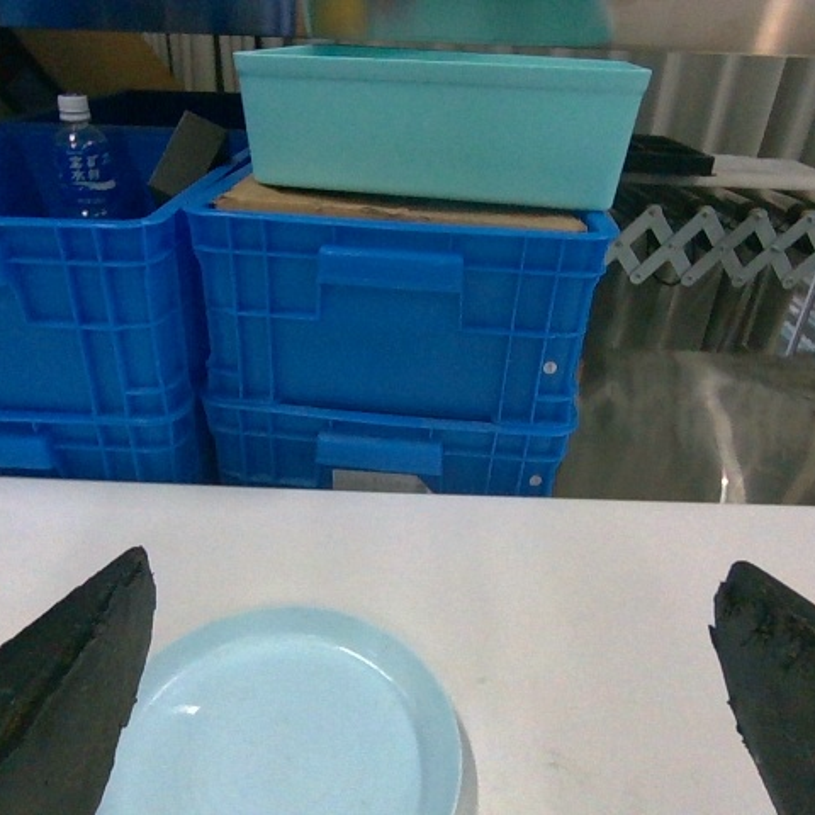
The blue tray at <286, 722> is the target. How far do I shift sideways and vertically to align?
A: 5.8 centimetres to the right and 25.0 centimetres up
B: 5.8 centimetres to the left and 25.0 centimetres up
C: 5.8 centimetres to the right and 25.0 centimetres down
D: 5.8 centimetres to the left and 25.0 centimetres down
D: 5.8 centimetres to the left and 25.0 centimetres down
depth from camera for the blue tray at <286, 722>
A: 36.4 centimetres
B: 23.2 centimetres
A: 36.4 centimetres
